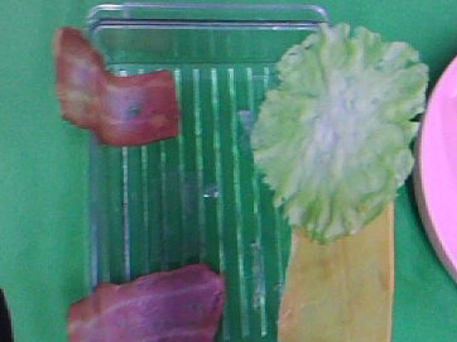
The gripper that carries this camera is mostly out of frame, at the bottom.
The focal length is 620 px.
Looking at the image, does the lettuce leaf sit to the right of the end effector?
yes
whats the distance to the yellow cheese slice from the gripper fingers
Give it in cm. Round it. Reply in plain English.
Straight-line range from the fingertips to the yellow cheese slice: 22 centimetres.
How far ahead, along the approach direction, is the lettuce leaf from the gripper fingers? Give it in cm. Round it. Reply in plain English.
The along-axis distance from the fingertips to the lettuce leaf works out to 22 centimetres.
